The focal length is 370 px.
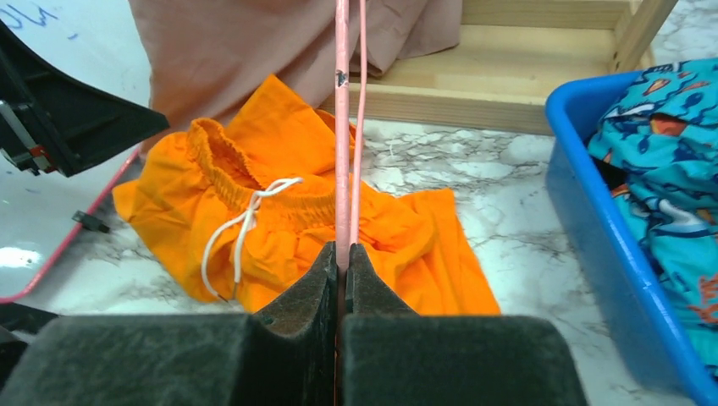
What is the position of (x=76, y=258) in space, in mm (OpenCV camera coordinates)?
(-374, 70, 477)

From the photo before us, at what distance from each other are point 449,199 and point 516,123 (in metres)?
0.153

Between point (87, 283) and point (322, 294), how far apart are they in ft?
1.647

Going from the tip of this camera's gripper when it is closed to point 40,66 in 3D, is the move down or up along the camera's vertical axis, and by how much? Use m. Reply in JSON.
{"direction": "up", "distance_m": 0.107}

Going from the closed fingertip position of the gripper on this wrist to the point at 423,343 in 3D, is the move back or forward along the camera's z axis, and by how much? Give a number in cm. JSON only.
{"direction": "back", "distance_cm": 11.7}

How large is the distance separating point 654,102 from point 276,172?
39.8 centimetres

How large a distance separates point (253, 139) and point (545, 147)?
383 mm

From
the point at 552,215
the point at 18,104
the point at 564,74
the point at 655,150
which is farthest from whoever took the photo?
the point at 564,74

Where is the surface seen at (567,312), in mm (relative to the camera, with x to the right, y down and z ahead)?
(214, 111, 377)

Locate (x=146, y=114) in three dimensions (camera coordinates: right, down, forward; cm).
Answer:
(-17.2, -7.3, 29.2)

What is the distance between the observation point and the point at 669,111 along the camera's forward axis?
0.308 m

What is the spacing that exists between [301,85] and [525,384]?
0.490 meters

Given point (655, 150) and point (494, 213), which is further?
point (494, 213)

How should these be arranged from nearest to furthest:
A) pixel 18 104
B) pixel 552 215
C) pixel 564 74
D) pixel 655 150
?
pixel 18 104 < pixel 655 150 < pixel 552 215 < pixel 564 74

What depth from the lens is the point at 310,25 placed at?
0.456m

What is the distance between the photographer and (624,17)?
1.755ft

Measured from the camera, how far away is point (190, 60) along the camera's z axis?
1.372 ft

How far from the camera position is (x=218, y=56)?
44.0 cm

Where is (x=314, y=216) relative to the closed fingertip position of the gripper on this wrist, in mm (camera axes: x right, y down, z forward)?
(-42, -8, 222)

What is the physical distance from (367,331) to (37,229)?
1.851 feet

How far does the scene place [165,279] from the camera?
1.469ft

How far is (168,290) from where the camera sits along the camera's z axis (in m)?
0.441

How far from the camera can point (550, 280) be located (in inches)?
15.56

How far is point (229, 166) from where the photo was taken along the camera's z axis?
1.453ft

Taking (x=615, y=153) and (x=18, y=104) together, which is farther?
(x=615, y=153)

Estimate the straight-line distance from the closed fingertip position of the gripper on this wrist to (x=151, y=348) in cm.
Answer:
11.8

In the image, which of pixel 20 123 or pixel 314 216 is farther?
pixel 314 216
